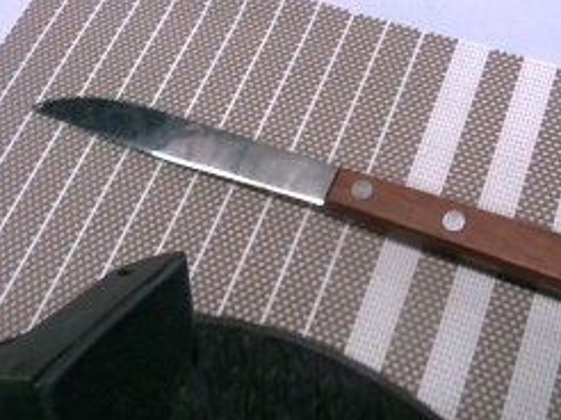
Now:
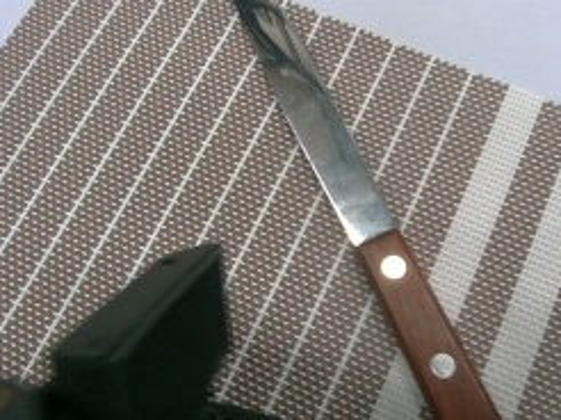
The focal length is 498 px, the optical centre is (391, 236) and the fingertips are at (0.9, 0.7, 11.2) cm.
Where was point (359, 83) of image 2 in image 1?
[323, 49]
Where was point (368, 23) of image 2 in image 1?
out of view
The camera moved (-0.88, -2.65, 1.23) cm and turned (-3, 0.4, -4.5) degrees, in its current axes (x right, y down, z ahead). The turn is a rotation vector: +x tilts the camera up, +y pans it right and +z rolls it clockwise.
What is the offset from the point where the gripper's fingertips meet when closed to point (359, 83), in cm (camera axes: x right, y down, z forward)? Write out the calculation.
In image 1: (323, 49)
Lens distortion: small
Without the rotation = (323, 49) rotated by (3, -0.4, 4.5) degrees = (334, 13)
Disparity in y = 13 - 83 = -70 px
Pixels from centre = 13 - 236 = -223 px
Depth = (focal length * move down - pixels from centre * move ahead) / disparity = (498 * (-2.65) - (-223) * 1.23) / (-70) = (-1319.7 - (-274.29)) / (-70) = -1045.41 / (-70) = 14.9 cm
Right of the camera = (x - centre x) * depth / focal length = (359 - 391) * 14.9 / 498 = -1.0 cm
Down from the camera = (y - centre y) * depth / focal length = (83 - 236) * 14.9 / 498 = -4.6 cm
From the fingertips = (right, down, depth) - fingertips = (-1.0, -4.6, 14.9) - (0.9, 0.7, 11.2) = (-1.9, -5.3, 3.7) cm
Between the fingers? no
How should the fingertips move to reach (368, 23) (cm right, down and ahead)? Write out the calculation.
In image 1: out of view, so can't triangulate
Estimated depth ≈ 15.4 cm
Right of the camera = (x - centre x) * depth / focal length = (368 - 391) * 15.4 / 498 = -0.7 cm
Down from the camera = (y - centre y) * depth / focal length = (23 - 236) * 15.4 / 498 = -6.6 cm
From the fingertips = (right, down, depth) - fingertips = (-0.7, -6.6, 15.4) - (0.9, 0.7, 11.2) = (-1.6, -7.3, 4.2) cm
Between the fingers? no
